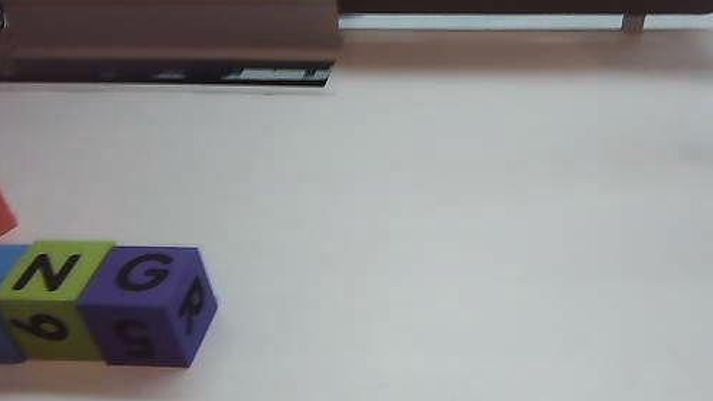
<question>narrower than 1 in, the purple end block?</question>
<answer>no</answer>
